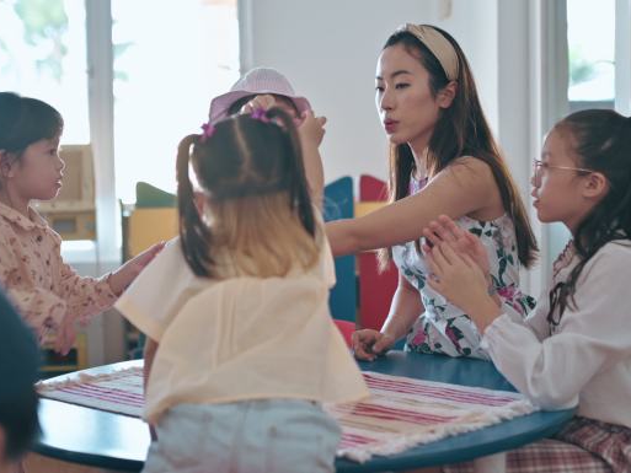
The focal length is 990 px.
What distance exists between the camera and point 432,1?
5614mm

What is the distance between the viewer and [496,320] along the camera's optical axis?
1551 mm

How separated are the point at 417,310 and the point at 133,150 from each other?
3522 mm

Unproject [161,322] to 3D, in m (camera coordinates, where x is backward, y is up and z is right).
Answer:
(-1.23, -0.11, -0.19)

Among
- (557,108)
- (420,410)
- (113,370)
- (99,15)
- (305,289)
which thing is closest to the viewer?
(305,289)

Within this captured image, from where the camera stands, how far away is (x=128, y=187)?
537 centimetres

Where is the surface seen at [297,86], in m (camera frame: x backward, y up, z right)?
(-5.48, 0.83, -0.10)

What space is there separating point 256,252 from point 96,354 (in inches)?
156

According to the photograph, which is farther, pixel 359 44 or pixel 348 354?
pixel 359 44

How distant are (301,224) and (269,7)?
4.41 m

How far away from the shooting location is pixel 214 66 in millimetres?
5537

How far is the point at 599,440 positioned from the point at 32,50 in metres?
4.36

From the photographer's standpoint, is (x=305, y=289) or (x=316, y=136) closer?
(x=305, y=289)

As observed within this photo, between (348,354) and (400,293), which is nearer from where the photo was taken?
(348,354)

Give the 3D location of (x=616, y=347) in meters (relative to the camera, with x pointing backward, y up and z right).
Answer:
(-1.47, -0.16, 0.45)

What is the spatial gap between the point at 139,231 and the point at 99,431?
10.8 ft

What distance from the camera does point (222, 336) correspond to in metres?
1.18

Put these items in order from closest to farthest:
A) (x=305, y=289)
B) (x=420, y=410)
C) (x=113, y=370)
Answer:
(x=305, y=289) < (x=420, y=410) < (x=113, y=370)

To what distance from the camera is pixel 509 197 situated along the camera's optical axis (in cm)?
195

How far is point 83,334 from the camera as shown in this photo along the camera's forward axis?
4874 mm

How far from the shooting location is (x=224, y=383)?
116cm

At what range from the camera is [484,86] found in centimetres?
479

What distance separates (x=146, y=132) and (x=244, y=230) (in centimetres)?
430
